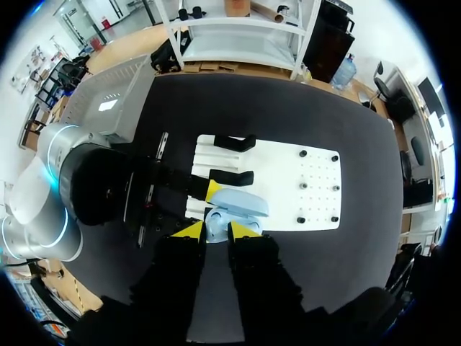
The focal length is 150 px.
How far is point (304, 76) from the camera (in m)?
1.11
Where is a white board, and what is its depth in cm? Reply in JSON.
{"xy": [277, 165], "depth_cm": 25.8}
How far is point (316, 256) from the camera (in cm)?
21.3
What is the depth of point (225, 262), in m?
0.23
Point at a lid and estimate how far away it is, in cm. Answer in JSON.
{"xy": [243, 203], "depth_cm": 11.2}
